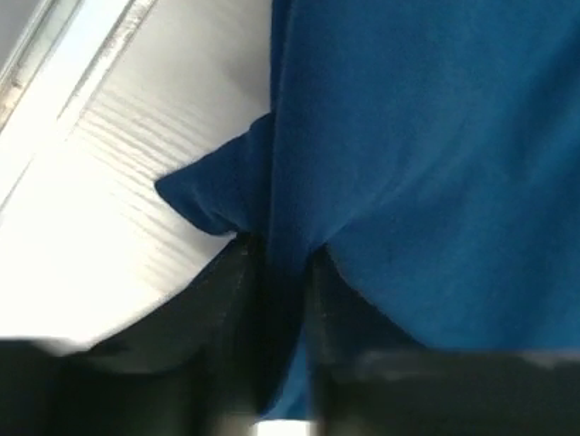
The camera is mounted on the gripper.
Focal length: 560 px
**Where along the depth axis is the spot at pixel 542,344, counting from the camera?**
200 millimeters

**what is distance of the spot at pixel 113,217 to the camera**
208 millimeters

**How far back from the lens is the spot at pixel 167,67?**
183 millimeters

**The spot at pixel 444,248 — depth?**
181 millimeters

**Report the depth value at the spot at pixel 570,115.**
179 millimeters

**Distance of the spot at pixel 294,237 from the lens?**
131 millimeters

**Taking 92 millimeters as the threshold, is the spot at pixel 84,254 beyond it from the camera?**
Yes

